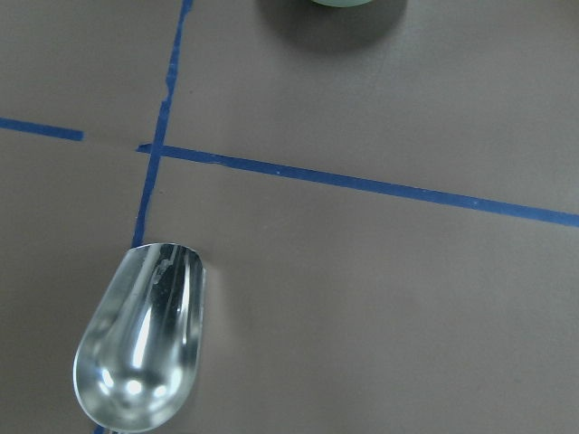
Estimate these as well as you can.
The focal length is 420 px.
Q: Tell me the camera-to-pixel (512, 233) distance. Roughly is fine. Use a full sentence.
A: In camera coordinates, pixel (512, 233) has a depth of 35cm.
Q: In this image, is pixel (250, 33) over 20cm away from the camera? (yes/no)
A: yes
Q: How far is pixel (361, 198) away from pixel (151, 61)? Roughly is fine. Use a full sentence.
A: The 3D distance between pixel (361, 198) and pixel (151, 61) comes to 23cm.
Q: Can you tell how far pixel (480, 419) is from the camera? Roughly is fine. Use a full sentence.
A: The camera is separated from pixel (480, 419) by 35cm.
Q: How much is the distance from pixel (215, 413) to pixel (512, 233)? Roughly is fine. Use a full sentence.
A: The distance separating pixel (215, 413) and pixel (512, 233) is roughly 30cm.
